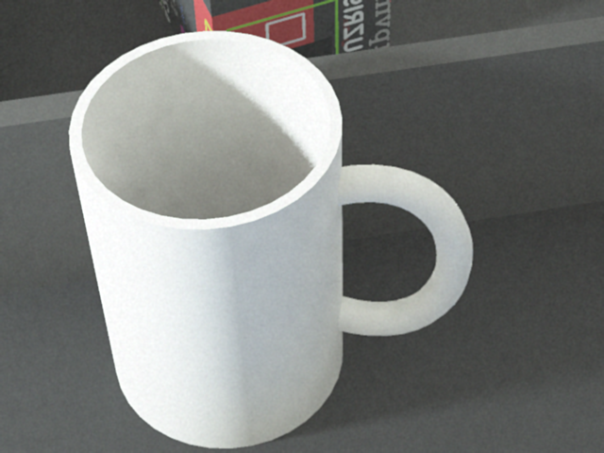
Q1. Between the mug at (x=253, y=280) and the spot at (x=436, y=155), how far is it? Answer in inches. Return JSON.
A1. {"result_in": 4.2}

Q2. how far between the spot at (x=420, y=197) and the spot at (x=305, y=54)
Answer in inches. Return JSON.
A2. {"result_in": 5.3}

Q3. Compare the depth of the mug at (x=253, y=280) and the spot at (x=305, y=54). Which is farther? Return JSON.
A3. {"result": "spot at (x=305, y=54)"}

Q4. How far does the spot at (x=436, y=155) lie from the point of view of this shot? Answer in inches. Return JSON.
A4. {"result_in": 18.6}

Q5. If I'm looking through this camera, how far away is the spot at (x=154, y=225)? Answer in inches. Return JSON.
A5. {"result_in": 14.6}

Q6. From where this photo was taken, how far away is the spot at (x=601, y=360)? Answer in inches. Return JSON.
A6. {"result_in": 18.3}

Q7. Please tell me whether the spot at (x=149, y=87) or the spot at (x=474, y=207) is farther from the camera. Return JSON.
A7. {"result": "spot at (x=474, y=207)"}

